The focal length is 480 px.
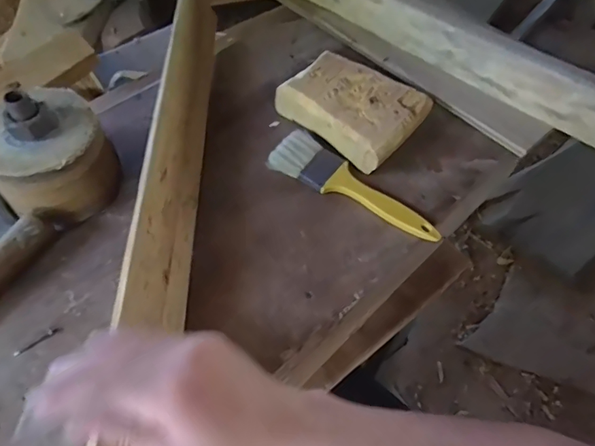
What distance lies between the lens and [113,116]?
1.701 feet

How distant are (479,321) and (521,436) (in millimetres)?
874

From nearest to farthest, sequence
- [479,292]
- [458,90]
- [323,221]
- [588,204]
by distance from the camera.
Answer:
[323,221] → [458,90] → [479,292] → [588,204]

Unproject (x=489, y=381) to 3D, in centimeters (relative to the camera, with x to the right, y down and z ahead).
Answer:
(44.1, 36.4, 109.4)

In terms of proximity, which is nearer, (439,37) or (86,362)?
(86,362)

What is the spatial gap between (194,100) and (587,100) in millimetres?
390

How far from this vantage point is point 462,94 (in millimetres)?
511

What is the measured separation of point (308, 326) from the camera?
0.387 meters

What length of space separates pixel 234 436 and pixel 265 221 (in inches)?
8.20

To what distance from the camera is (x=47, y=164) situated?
0.379 metres

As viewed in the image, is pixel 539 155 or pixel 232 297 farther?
pixel 539 155

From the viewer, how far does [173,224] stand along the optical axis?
0.410 meters

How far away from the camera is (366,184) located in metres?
0.459

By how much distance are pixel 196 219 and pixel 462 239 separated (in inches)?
40.71

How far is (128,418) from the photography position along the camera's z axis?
262 millimetres

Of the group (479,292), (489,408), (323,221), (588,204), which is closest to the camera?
(323,221)

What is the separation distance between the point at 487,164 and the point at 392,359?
0.723m

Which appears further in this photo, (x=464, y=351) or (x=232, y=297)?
(x=464, y=351)

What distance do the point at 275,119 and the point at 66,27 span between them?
1.215 metres

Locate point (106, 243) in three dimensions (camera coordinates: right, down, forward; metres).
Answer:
(-0.170, 0.019, 0.424)

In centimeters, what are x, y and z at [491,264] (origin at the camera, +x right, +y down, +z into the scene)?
(51.5, 10.9, 126.3)

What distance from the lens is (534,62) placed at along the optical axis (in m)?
0.474

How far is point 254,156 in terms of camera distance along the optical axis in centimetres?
47.1
